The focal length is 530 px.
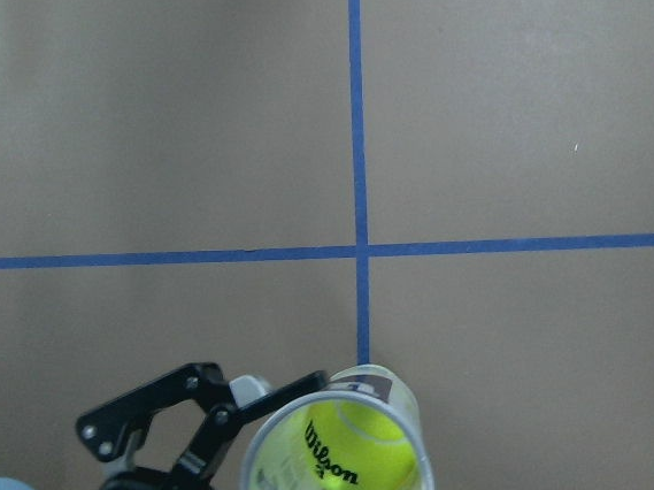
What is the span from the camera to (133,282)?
0.463m

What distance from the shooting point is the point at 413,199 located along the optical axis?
442 mm

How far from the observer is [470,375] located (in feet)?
1.364

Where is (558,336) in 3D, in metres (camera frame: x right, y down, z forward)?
(0.181, 0.072, 0.412)

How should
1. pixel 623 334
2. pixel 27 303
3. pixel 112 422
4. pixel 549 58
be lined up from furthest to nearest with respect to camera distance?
pixel 27 303 > pixel 549 58 > pixel 623 334 > pixel 112 422

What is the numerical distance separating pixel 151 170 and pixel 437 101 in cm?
25.8

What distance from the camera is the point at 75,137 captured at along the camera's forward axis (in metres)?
0.491

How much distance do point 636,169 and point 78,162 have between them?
48.0 cm

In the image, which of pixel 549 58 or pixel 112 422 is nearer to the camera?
pixel 112 422

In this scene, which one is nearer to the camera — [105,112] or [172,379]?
[172,379]

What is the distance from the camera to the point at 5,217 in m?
0.489

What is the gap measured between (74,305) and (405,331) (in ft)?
0.943

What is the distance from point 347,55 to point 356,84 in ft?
0.093

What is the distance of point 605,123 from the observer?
43.1 centimetres

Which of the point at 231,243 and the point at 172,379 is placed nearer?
the point at 172,379

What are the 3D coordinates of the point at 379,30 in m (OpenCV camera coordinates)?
(0.047, -0.189, 0.468)

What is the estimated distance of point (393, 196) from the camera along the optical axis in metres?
0.445

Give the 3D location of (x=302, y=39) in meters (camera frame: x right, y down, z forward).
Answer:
(-0.022, -0.184, 0.476)

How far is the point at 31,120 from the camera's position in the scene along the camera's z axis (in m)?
0.500

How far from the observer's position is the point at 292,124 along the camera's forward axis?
46.6 centimetres

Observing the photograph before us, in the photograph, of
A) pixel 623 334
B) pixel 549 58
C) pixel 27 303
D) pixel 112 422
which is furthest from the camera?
pixel 27 303

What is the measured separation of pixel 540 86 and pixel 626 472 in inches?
12.25

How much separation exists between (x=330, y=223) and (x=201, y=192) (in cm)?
11.7
